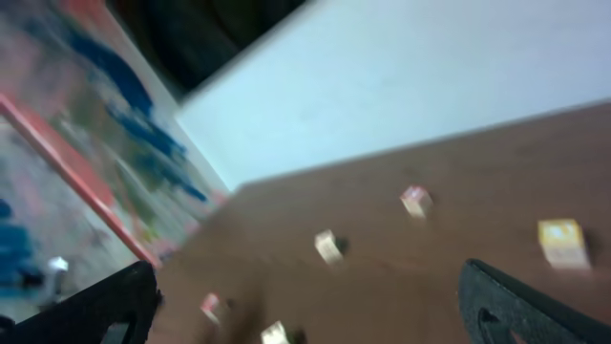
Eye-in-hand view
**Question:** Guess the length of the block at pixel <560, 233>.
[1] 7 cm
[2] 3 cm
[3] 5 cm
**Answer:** [3]

